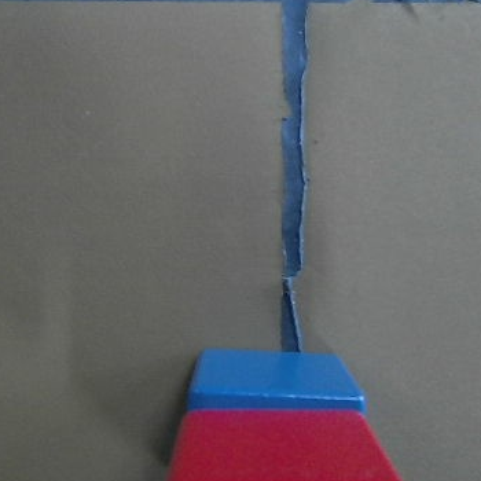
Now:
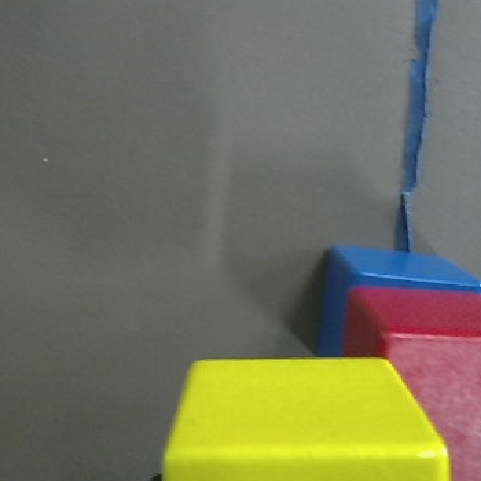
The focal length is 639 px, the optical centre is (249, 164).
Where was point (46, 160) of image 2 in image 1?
out of view
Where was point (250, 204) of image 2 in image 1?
[100, 303]
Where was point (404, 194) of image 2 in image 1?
[287, 280]
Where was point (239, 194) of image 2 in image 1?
[86, 292]
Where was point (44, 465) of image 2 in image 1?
out of view
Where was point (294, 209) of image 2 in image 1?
[155, 306]
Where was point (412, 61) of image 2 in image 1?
[284, 120]
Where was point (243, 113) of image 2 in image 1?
[86, 194]
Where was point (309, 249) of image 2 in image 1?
[176, 354]
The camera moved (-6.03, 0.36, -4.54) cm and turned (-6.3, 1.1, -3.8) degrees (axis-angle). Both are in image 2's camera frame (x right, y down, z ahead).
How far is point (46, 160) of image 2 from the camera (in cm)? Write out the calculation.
Same point in image 1: out of view, so can't triangulate
Estimated depth: about 27.0 cm
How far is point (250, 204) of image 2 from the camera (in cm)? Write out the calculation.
Same point in image 1: (100, 303)
Lens distortion: small
Without the rotation = (100, 303) rotated by (6.3, -1.1, 3.8) degrees = (83, 221)
Disparity in x = 83 - 250 = -167 px
Pixels from centre = 83 - 249 = -166 px
Depth = (focal length * move right - pixels from centre * move ahead) / disparity = (639 * (-6.03) - (-166) * (-4.54)) / (-167) = (-3853.17 - 753.64) / (-167) = -4606.81 / (-167) = 27.6 cm
